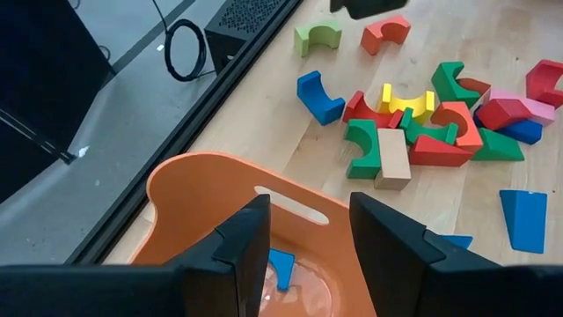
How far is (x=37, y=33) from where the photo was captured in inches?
41.83

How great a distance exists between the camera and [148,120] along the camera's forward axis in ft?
4.362

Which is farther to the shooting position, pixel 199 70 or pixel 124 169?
pixel 199 70

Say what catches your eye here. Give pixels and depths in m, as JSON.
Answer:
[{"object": "blue block", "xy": [281, 264], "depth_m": 0.253}, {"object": "orange arch", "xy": [387, 33], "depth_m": 0.417}]

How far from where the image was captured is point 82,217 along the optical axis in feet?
3.638

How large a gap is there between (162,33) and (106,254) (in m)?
1.664

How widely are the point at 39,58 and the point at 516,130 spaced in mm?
1472

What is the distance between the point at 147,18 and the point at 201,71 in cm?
61.8

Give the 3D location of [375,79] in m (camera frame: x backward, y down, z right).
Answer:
(-0.391, -0.112, 0.126)

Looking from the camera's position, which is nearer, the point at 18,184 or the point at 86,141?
the point at 18,184

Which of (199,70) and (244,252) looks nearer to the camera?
(244,252)

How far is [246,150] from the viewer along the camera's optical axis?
33.5cm

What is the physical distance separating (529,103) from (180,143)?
431 mm

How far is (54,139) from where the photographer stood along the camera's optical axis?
1177 mm

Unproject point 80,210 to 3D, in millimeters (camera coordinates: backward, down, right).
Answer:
(-1122, 194, -809)

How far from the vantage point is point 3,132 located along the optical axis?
1004mm

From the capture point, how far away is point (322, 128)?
0.352 metres

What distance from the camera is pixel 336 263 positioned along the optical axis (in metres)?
0.249
